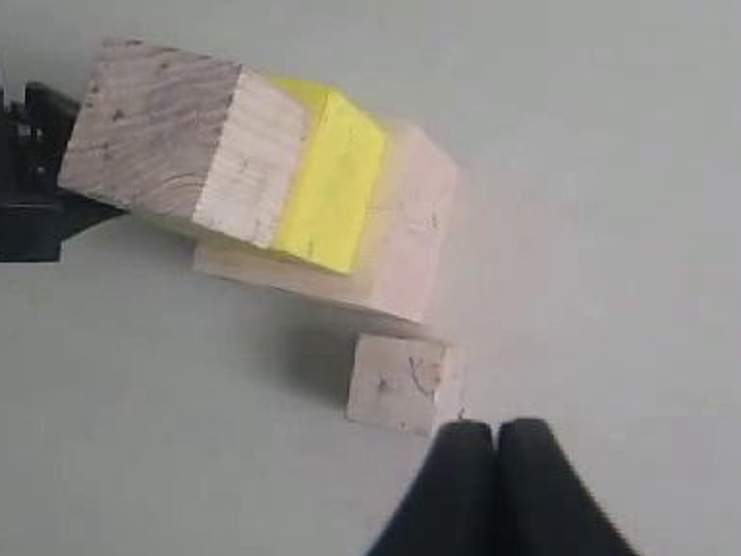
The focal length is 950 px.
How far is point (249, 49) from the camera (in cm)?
50.5
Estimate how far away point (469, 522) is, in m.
0.091
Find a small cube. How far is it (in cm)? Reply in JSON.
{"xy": [406, 385], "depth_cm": 40.8}
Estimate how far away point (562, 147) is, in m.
0.451
